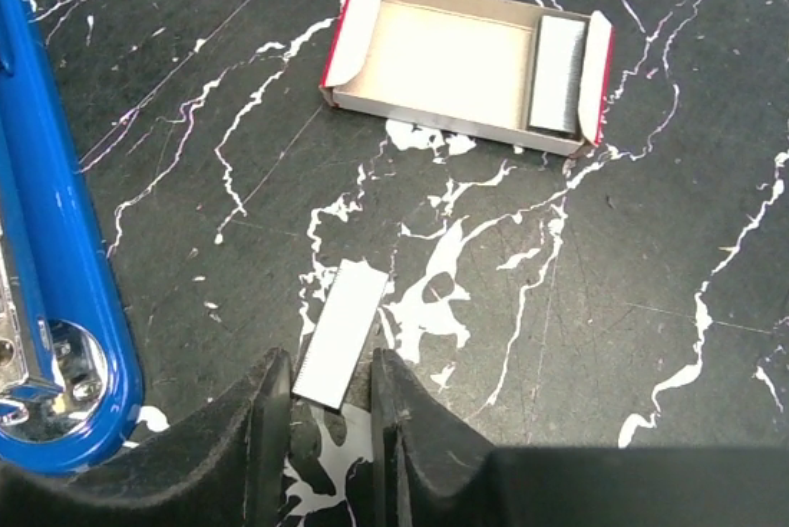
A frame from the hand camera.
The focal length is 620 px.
Does the stapler at (40, 369) lie left or right of the jaws?
Answer:
left
